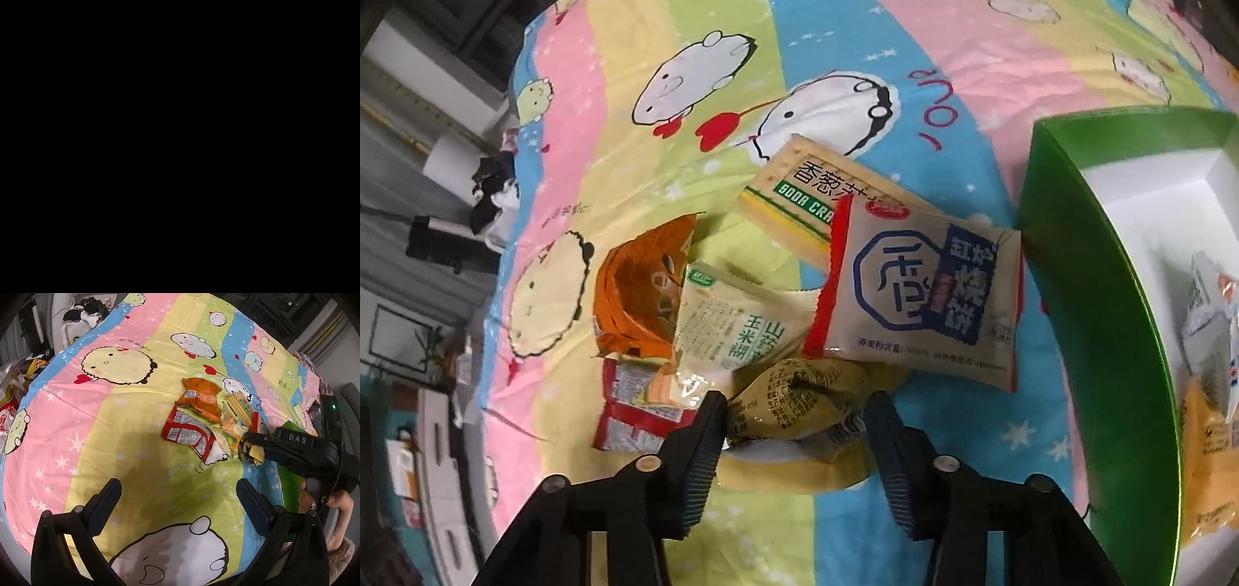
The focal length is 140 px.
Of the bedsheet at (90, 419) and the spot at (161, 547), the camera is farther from the bedsheet at (90, 419).
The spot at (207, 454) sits 0.20m from the camera.
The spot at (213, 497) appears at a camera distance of 0.17m.
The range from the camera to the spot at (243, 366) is 0.46m.
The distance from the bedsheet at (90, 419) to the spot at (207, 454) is 0.17m.
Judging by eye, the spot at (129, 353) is 0.24m from the camera.
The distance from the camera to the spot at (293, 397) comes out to 0.55m.
